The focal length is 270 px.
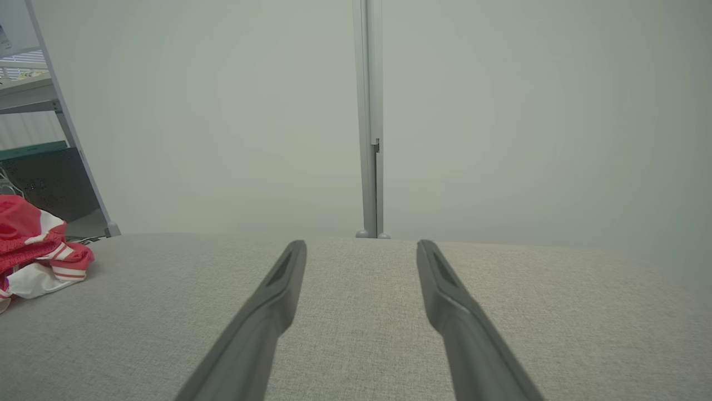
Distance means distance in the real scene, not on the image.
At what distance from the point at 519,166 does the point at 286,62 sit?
2.026 ft

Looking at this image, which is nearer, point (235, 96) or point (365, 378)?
point (365, 378)

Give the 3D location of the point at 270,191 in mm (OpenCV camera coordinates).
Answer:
(-256, -93, 819)

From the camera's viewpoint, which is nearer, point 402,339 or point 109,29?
point 402,339

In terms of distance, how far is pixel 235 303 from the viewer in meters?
0.31

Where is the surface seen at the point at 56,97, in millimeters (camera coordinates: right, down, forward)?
(-981, -410, 843)

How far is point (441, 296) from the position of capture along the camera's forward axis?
0.08 meters

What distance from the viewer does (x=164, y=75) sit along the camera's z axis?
74.3 centimetres

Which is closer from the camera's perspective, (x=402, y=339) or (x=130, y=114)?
(x=402, y=339)

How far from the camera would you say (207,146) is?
802 millimetres

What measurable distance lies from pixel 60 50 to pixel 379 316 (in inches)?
47.54

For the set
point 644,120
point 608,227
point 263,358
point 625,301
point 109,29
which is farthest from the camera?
point 109,29

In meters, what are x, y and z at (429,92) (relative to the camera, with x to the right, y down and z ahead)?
(0.167, -0.299, 0.625)

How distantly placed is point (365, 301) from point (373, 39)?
1.942 feet

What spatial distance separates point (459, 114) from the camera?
0.63 m

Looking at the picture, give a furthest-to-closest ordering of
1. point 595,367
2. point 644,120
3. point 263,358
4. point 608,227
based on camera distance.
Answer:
point 608,227 > point 644,120 > point 595,367 > point 263,358

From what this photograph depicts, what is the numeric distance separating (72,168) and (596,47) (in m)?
2.50

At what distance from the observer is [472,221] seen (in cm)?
71.6

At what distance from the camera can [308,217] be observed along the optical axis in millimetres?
828

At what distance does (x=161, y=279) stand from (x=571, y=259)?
0.57 meters

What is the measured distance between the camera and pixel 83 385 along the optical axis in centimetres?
22.4

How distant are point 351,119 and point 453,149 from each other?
0.26 metres

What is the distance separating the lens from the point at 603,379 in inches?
8.13
